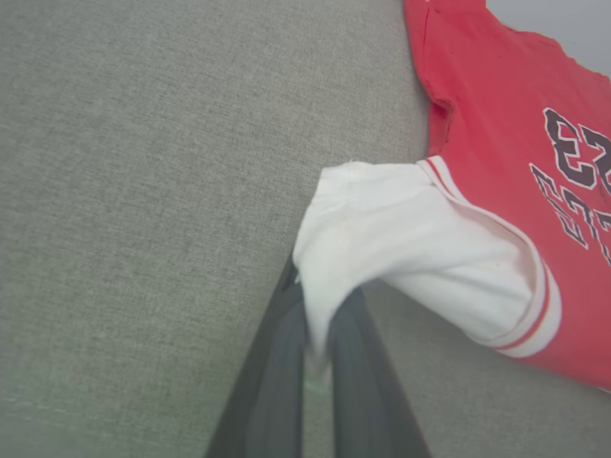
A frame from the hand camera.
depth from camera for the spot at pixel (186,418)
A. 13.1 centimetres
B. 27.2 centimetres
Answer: A
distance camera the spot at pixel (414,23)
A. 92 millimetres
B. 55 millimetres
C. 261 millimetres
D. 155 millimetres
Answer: C
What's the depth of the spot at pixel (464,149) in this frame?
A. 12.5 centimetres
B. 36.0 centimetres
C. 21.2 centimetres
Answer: C
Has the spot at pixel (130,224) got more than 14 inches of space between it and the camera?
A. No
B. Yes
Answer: A
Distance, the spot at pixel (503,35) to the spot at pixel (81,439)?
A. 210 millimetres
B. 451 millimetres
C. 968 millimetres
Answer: B
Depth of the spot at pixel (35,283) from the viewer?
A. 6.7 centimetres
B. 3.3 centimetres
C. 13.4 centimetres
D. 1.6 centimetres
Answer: C
